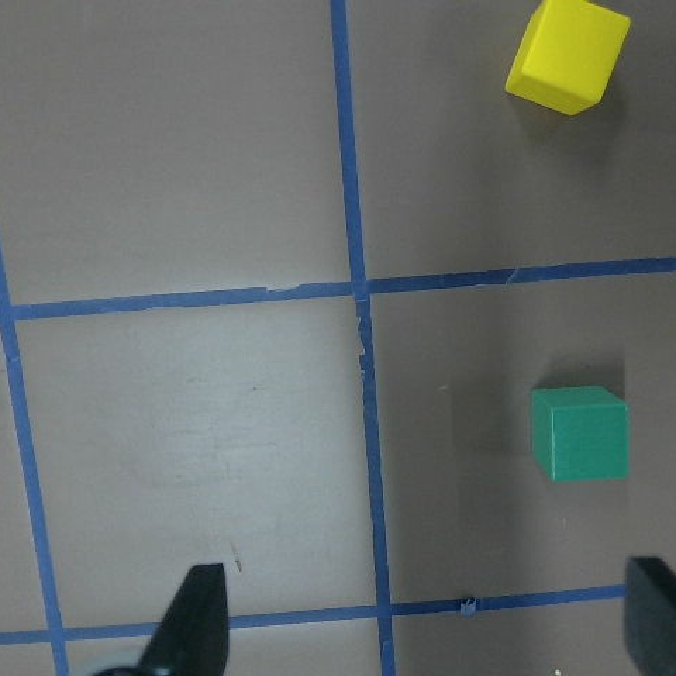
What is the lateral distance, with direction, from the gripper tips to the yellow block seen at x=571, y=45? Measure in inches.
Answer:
Estimate: 4.0 inches right.
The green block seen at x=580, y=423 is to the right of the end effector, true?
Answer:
yes
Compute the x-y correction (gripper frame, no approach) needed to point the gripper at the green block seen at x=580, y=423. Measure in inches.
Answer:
Go 4.7 inches right and 0.9 inches down.
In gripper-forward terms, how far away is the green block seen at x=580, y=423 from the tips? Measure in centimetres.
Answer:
25.1 centimetres.
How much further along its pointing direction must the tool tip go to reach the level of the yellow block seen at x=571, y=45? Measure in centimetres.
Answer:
23.7 centimetres.
